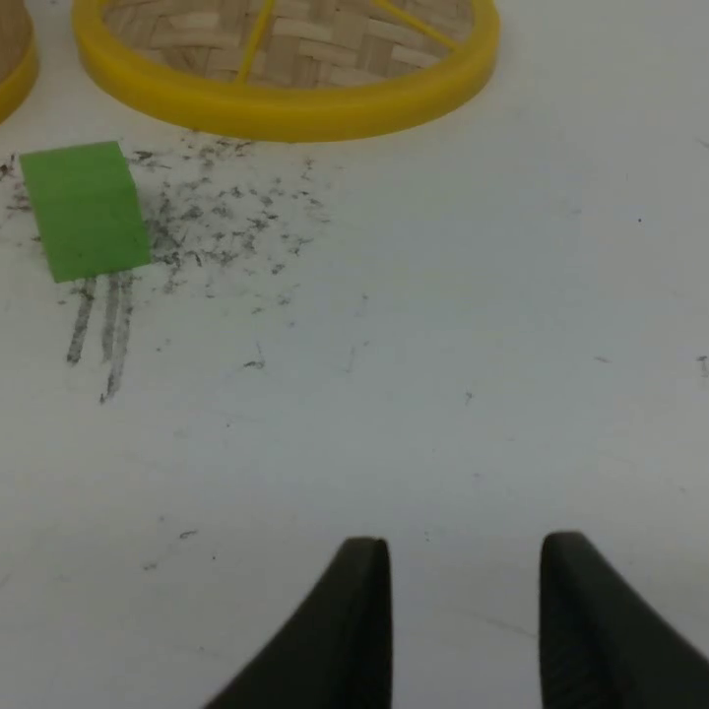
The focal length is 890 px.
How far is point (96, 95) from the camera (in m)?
0.428
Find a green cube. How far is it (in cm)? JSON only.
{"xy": [82, 190], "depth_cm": 31.3}
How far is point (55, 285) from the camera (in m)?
0.326
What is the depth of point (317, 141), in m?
0.409
